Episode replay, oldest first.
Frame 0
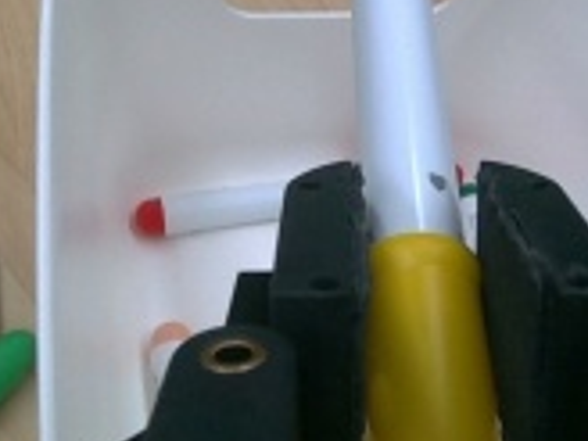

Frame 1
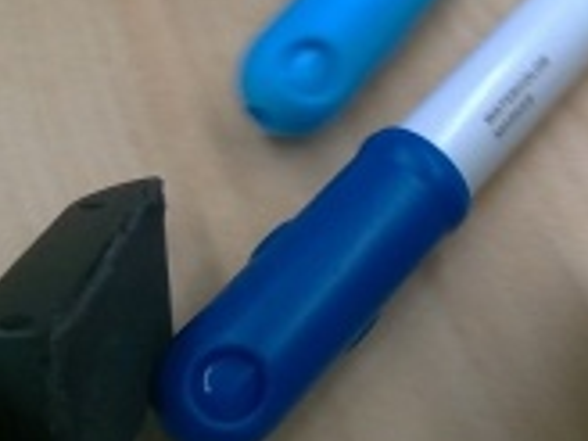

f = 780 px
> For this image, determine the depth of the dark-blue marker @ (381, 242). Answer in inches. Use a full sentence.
Relative to the camera, the dark-blue marker @ (381, 242) sits at a depth of 3.7in.
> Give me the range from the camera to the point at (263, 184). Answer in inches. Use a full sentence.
The camera is separated from the point at (263, 184) by 4.6in.
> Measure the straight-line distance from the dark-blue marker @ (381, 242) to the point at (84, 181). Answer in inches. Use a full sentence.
The real-world distance between the dark-blue marker @ (381, 242) and the point at (84, 181) is approximately 1.9in.
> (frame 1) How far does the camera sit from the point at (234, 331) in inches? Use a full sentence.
Relative to the camera, the point at (234, 331) sits at a depth of 3.6in.
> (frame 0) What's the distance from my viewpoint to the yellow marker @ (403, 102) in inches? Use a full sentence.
The range from the camera to the yellow marker @ (403, 102) is 5.2in.
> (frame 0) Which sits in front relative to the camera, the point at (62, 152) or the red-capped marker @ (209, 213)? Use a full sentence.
Comparing the point at (62, 152) with the red-capped marker @ (209, 213), the nearer to the camera is the point at (62, 152).
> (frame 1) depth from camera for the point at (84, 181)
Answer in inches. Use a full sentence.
Relative to the camera, the point at (84, 181) sits at a depth of 4.6in.
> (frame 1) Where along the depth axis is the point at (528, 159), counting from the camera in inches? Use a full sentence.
The photo places the point at (528, 159) at a depth of 4.7in.
